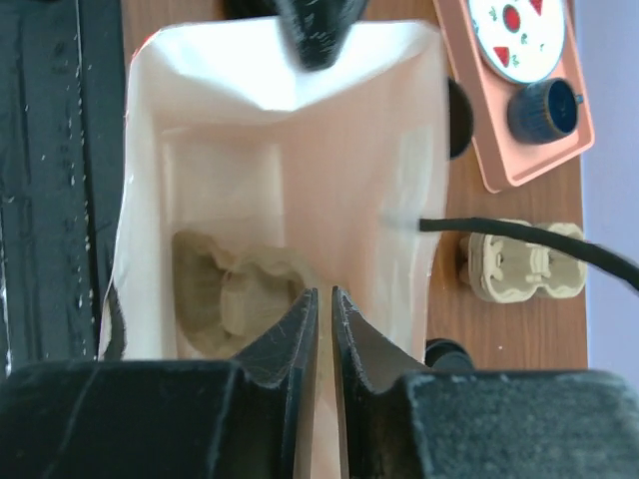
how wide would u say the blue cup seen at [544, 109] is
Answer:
Roughly 105 millimeters.
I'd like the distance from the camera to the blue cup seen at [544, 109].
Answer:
Roughly 512 millimeters.
